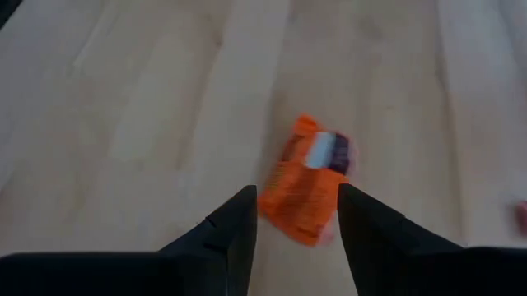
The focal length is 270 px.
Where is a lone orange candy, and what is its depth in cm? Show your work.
Position in the image: (307, 180)
Opposite edges: (284, 233), (333, 131)
Size in pixels = √((333 - 284)² + (233 - 131)²) = 113 px
Real size ≈ 6.9 cm
Distance = focal length × real size / size in pixels = 270 × 6.9 / 113 = 16.5 cm
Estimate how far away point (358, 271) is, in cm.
8.3
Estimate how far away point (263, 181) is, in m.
0.168
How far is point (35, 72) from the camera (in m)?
0.178
